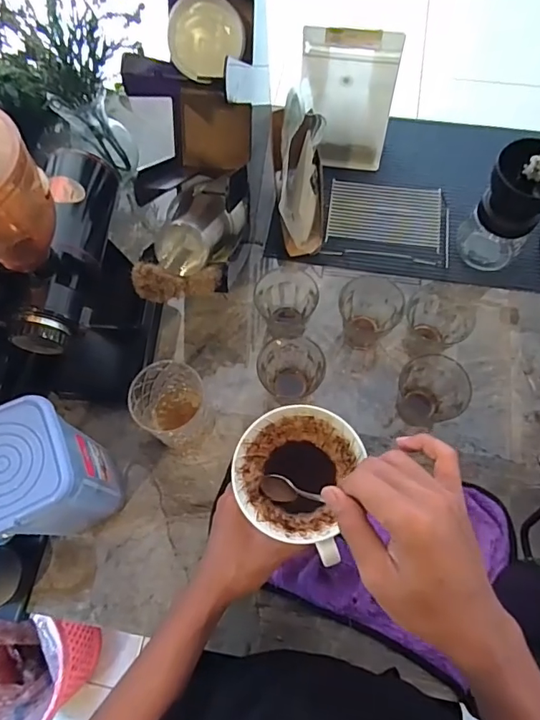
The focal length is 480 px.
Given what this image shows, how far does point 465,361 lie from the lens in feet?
2.061

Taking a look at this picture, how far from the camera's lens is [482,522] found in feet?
1.830

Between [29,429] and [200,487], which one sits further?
[200,487]

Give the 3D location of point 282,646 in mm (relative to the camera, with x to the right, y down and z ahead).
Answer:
(13, 307, 517)

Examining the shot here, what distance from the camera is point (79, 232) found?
511 millimetres

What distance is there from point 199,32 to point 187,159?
149 millimetres

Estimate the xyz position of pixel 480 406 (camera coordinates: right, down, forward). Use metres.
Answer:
(0.266, 0.058, 0.611)

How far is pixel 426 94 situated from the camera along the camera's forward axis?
1.968 m

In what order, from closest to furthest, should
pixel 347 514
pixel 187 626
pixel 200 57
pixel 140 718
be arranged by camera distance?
pixel 347 514
pixel 140 718
pixel 187 626
pixel 200 57

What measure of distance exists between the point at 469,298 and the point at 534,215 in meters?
0.128

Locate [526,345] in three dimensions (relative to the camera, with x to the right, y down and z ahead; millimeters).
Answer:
(338, -19, 635)

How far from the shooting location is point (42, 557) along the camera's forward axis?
562 mm

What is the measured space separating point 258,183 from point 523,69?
168.6 centimetres

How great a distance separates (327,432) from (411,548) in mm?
155

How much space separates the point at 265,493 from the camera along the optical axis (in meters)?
0.431

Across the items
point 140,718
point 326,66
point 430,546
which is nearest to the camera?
point 430,546

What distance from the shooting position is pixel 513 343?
25.19 inches

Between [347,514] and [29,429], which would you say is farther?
[29,429]

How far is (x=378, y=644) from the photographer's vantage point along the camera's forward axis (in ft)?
1.698

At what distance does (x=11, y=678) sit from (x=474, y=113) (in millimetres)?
2483

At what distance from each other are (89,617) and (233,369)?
1.079ft

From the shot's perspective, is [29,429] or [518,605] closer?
[29,429]

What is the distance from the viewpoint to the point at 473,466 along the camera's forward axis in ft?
1.912
